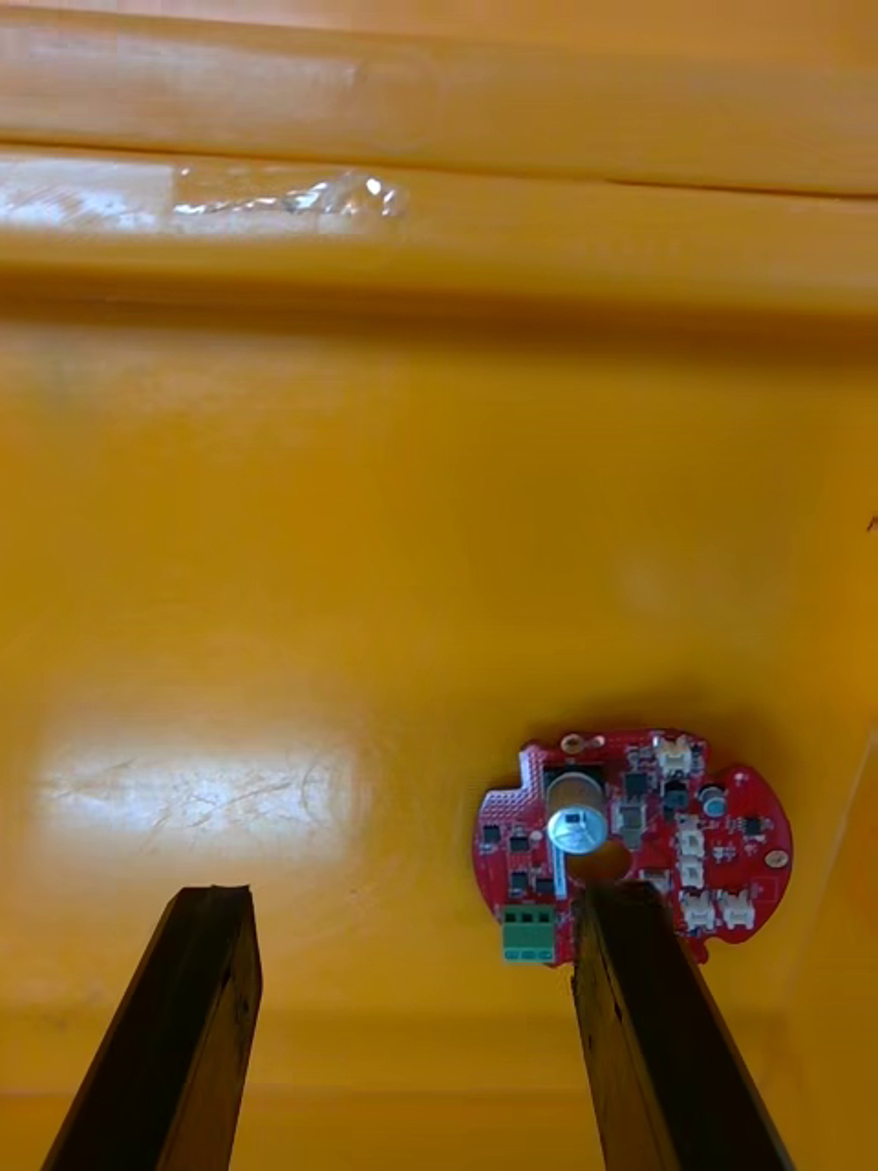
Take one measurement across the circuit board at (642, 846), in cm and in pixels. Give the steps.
Physical size ≈ 9.0 cm
Opposite edges: (472, 851), (790, 843)
Apparent size = sqrt((790 - 472)^2 + (851 - 843)^2) = 318 px
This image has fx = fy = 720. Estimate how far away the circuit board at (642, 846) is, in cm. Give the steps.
Distance = focal length * physical size / apparent size = 720 * 9.0 / 318 = 20.4 cm
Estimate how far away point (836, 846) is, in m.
0.223
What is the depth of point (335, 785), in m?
0.209
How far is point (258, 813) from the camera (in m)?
0.211
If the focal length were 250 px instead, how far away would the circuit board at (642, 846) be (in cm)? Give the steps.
Distance = focal length * physical size / apparent size = 250 * 9.0 / 318 = 7.1 cm
